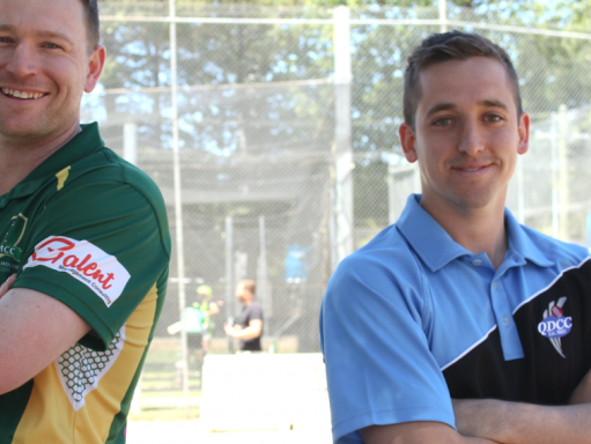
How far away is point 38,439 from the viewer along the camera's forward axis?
154 centimetres

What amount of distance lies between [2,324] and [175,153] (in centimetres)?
865

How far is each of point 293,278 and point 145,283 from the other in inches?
354

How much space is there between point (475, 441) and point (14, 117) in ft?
4.21

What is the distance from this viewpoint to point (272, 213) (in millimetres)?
10589

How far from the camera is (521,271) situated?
2068 mm

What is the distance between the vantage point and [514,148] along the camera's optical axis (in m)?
2.18

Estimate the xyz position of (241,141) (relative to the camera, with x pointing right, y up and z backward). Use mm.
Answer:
(-709, 1044, -10424)

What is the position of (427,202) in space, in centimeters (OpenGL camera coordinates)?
(36, 5, -221)

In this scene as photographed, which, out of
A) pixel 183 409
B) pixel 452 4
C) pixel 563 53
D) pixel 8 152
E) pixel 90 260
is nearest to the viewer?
pixel 90 260

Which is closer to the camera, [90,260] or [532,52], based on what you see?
[90,260]

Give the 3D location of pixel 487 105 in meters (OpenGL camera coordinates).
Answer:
(0.51, 0.31, -2.15)

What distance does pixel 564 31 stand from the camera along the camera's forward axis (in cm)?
1134

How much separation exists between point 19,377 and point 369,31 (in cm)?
974

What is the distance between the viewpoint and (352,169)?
34.2 feet

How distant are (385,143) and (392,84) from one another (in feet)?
2.68

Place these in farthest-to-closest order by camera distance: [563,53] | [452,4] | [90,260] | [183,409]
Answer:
[452,4] → [563,53] → [183,409] → [90,260]

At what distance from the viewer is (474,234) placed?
7.04 feet

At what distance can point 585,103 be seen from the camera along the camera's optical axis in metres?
12.5

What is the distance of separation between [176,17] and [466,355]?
356 inches

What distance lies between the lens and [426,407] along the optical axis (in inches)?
69.6

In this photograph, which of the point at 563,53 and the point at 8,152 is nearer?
the point at 8,152
